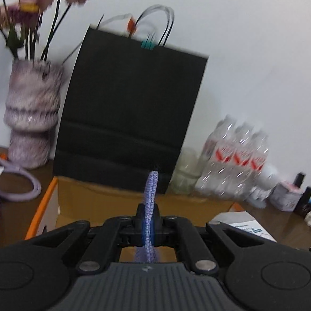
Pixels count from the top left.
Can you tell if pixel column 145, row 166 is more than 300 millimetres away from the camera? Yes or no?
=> yes
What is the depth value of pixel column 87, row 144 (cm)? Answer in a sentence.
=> The z-distance from the camera to pixel column 87, row 144 is 38.6 centimetres.
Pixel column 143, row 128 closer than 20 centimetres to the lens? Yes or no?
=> no
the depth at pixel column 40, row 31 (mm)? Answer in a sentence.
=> The distance from the camera to pixel column 40, row 31 is 371 millimetres.
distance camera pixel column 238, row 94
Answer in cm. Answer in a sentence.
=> Pixel column 238, row 94 sits 50.5 centimetres from the camera.
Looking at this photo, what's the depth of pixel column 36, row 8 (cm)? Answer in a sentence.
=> From where the picture was taken, pixel column 36, row 8 is about 20.7 centimetres away.
